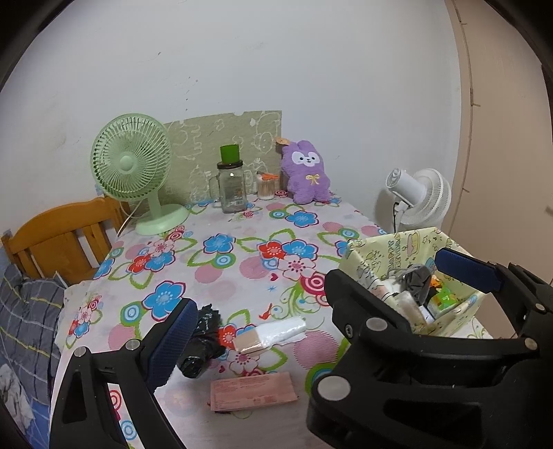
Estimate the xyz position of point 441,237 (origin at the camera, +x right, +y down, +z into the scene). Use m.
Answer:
(0.277, -0.007, 0.285)

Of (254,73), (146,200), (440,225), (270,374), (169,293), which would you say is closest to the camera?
(270,374)

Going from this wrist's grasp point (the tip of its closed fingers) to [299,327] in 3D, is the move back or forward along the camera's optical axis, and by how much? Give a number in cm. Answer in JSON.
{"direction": "forward", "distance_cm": 12.7}

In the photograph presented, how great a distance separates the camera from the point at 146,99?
45.8cm

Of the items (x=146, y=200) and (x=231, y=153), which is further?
(x=146, y=200)

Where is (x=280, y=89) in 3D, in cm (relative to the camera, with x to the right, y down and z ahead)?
(0.7, -49.4, 56.7)

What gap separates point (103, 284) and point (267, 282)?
1.177ft

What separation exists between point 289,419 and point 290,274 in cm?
24.1

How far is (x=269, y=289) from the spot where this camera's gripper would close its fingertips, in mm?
214

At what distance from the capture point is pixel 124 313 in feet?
0.926

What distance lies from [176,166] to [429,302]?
29.38 inches

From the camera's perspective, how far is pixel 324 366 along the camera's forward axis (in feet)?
0.730

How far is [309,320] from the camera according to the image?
0.286m

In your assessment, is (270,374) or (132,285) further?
(132,285)

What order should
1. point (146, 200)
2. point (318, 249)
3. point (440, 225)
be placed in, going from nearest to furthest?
1. point (318, 249)
2. point (146, 200)
3. point (440, 225)

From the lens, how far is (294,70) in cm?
53.5

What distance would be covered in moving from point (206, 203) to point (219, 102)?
33.7cm

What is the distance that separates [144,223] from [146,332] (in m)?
0.377

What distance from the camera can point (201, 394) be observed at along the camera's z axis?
7.46 inches

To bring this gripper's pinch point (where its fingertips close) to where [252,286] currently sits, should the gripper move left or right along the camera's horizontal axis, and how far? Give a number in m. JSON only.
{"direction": "left", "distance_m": 0.044}

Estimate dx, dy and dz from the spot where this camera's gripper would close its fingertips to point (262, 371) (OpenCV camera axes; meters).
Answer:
(-0.019, 0.121, 0.090)

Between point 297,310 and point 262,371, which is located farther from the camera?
point 297,310

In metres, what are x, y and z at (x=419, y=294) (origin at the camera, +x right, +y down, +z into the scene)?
(0.194, 0.073, 0.241)

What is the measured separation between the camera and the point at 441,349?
0.142ft

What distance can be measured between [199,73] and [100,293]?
0.657m

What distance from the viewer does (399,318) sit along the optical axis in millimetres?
62

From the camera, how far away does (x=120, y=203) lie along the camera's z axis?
0.558 m
